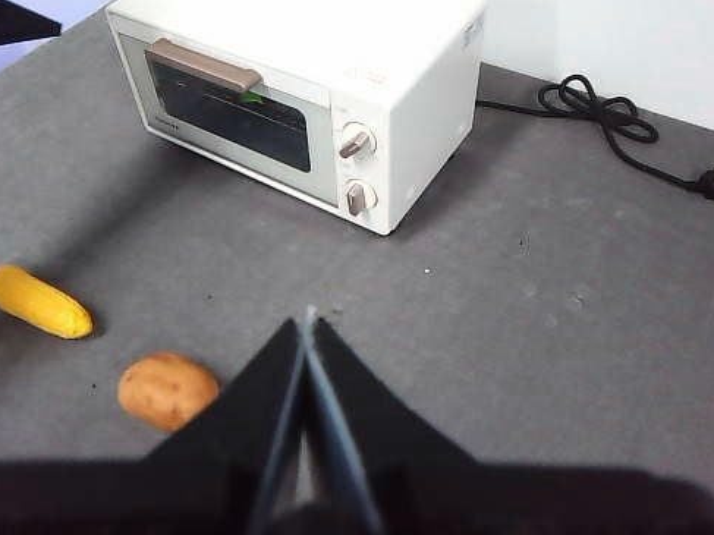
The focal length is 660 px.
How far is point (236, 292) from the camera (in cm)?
69.5
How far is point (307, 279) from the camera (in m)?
0.70
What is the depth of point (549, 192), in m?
0.76
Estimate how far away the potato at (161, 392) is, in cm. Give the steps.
True span ≈ 6.6 cm
Edges: (137, 417), (193, 361)
Span in pixels = √((193 - 137)² + (417 - 361)²) = 79 px
Depth = focal length · true span / span in pixels = 660 · 6.6 / 79 = 55.1 cm
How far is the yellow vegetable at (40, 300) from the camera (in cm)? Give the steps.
True span ≈ 4.1 cm
Edges: (29, 321), (50, 284)
Span in pixels = √((50 - 29)² + (321 - 284)²) = 43 px
Depth = focal length · true span / span in pixels = 660 · 4.1 / 43 = 62.9 cm
